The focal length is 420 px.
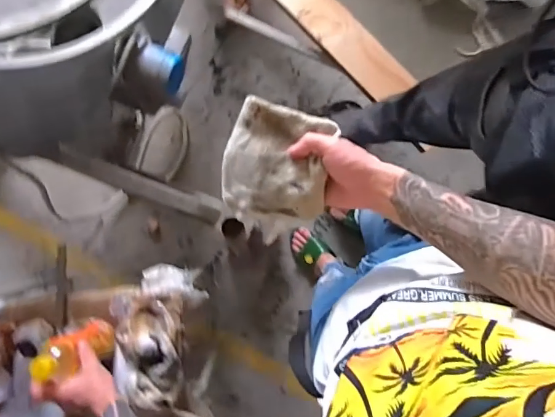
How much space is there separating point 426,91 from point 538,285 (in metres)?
0.590

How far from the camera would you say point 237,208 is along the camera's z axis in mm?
540

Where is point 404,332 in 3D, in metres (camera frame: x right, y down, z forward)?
(0.123, 0.121, 0.433)

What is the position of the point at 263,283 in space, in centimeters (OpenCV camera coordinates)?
(-5.0, 24.0, 137.4)

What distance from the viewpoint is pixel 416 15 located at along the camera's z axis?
141.0 centimetres

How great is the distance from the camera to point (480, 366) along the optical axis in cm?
31.2

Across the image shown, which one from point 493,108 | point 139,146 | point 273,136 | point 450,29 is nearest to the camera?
point 273,136

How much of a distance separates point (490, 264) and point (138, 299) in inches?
23.09

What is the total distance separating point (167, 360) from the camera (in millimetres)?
739

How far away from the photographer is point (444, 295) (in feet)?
1.479

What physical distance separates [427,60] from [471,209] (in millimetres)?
1189

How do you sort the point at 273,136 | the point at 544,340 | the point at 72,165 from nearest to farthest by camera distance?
1. the point at 544,340
2. the point at 273,136
3. the point at 72,165

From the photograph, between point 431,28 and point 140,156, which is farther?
point 431,28

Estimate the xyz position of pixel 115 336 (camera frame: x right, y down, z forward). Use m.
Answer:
(-0.287, 0.227, 0.739)

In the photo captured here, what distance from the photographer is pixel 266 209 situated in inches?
20.67

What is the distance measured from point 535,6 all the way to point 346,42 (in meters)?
0.596

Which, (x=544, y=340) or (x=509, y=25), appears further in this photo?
(x=509, y=25)

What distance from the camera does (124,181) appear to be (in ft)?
3.247

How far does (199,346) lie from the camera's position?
1.242 metres

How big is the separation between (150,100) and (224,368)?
852 millimetres

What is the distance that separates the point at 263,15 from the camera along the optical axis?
1.368 m

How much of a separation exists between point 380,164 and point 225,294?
37.66 inches
